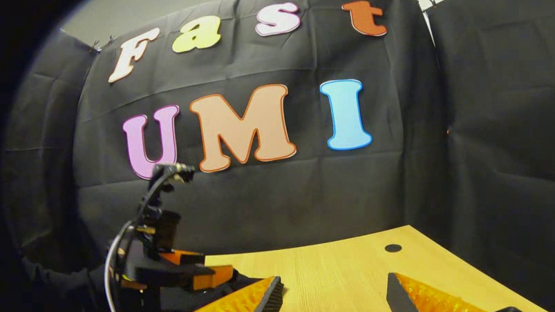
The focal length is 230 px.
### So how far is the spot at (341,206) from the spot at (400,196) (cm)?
24.7

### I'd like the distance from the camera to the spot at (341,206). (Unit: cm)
76.4

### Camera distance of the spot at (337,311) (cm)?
32.5

